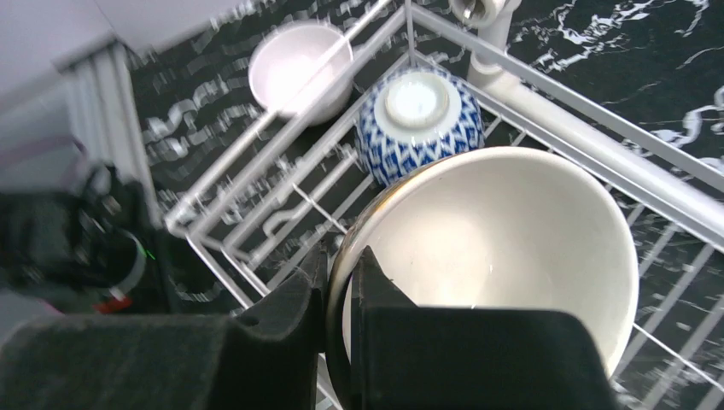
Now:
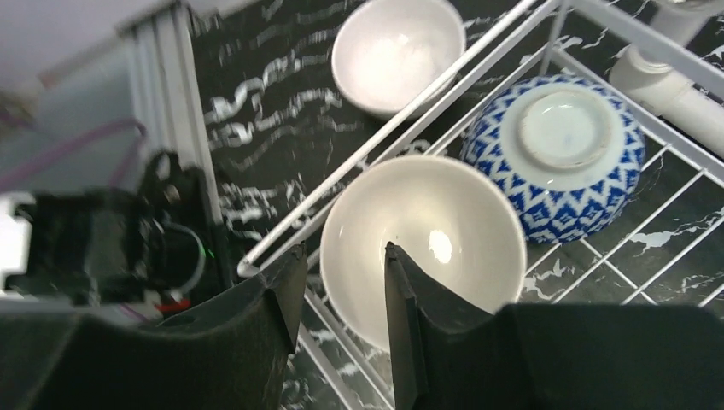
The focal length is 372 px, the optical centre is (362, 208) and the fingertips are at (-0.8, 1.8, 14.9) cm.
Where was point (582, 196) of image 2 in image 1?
[436, 146]
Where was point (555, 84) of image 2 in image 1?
[411, 73]
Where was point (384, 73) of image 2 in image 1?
[295, 88]
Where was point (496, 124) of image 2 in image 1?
[372, 104]
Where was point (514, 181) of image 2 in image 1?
[387, 142]
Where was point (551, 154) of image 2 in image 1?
[410, 117]
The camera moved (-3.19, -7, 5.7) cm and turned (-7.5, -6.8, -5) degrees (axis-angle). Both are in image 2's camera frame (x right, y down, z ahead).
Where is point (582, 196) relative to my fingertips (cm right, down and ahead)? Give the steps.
In image 1: (436, 146)
Lens distortion: small
With the camera's turn undone = (436, 146) rotated by (7.5, 6.8, 5) degrees = (494, 101)
Parallax in y = 101 - 196 = -95 px
Pixels from centre = 101 - 208 = -107 px
Depth = (focal length · move down - pixels from centre · move ahead) / parallax = (372 · (-7) - (-107) · 5.7) / (-95) = (-2604 - (-609.9)) / (-95) = -1994.1 / (-95) = 21.0 cm
Right of the camera = (x - centre x) · depth / focal length = (582 - 362) · 21.0 / 372 = 12.4 cm
Down from the camera = (y - centre y) · depth / focal length = (196 - 208) · 21.0 / 372 = -0.7 cm
From the fingertips = (right, down, depth) - fingertips = (12.4, -0.7, 21.0) - (-0.8, 1.8, 14.9) = (13.2, -2.5, 6.1) cm
If I closed now, would that point be between the fingertips? no
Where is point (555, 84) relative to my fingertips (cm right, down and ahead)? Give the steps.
In image 1: (411, 73)
Lens distortion: small
With the camera's turn undone = (411, 73) rotated by (7.5, 6.8, 5) degrees = (476, 18)
Parallax in x = 476 - 555 = -79 px
Pixels from centre = 476 - 362 = 114 px
Depth = (focal length · move right - pixels from centre · move ahead) / parallax = (372 · (-3.19) - 114 · 5.7) / (-79) = (-1186.68 - 649.8) / (-79) = -1836.48 / (-79) = 23.2 cm
Right of the camera ≈ 12.1 cm
Down from the camera ≈ -7.9 cm
From the fingertips = (right, down, depth) - fingertips = (12.1, -7.9, 23.2) - (-0.8, 1.8, 14.9) = (12.9, -9.7, 8.3) cm
If I closed now, would that point be between the fingertips? no
